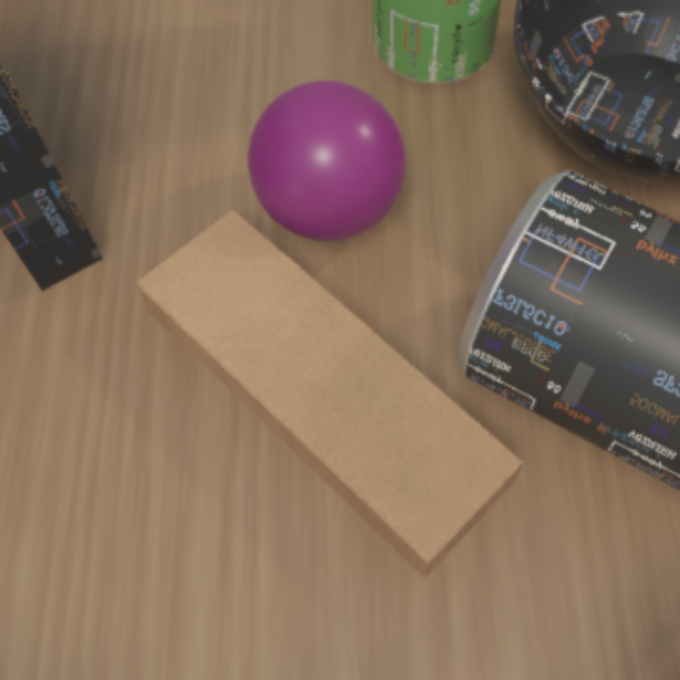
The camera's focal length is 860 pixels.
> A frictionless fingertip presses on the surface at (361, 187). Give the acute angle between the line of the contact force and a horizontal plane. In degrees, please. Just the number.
27
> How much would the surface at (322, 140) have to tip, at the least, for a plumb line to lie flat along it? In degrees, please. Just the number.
66
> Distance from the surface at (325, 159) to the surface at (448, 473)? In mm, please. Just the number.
109
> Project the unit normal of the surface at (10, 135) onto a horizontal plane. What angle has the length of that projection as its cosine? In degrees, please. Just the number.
0
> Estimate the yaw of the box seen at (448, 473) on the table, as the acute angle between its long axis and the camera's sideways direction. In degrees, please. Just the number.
46
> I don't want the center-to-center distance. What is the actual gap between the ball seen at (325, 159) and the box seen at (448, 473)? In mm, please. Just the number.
7
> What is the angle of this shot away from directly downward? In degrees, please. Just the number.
28
